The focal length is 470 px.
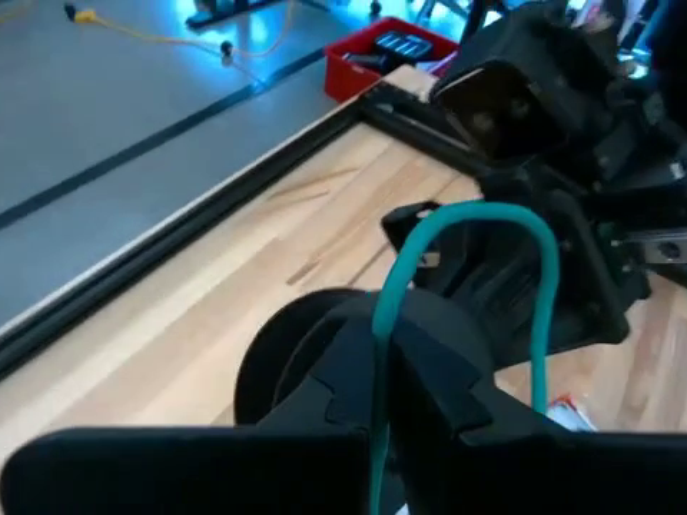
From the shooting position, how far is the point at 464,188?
54.6cm

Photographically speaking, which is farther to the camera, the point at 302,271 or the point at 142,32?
the point at 142,32

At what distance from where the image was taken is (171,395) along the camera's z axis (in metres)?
0.341

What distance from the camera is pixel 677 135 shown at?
0.186 meters

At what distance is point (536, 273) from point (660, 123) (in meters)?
0.086

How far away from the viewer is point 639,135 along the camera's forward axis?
0.182 meters

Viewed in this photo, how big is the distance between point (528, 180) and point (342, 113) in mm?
452

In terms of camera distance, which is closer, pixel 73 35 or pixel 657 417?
pixel 657 417

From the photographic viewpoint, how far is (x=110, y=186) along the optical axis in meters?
1.622

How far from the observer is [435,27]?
2604 mm

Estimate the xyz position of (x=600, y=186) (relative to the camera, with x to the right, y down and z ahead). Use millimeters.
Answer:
(90, -25, 165)

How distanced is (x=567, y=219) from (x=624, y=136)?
0.058 metres

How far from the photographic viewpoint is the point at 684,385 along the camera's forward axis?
404 millimetres

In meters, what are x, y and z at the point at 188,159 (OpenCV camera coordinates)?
(-0.602, -0.378, 1.772)

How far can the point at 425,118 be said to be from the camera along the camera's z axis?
0.600 metres

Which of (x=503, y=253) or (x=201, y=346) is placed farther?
(x=201, y=346)

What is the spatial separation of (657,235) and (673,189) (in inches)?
0.58

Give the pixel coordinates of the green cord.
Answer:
(548, 273)
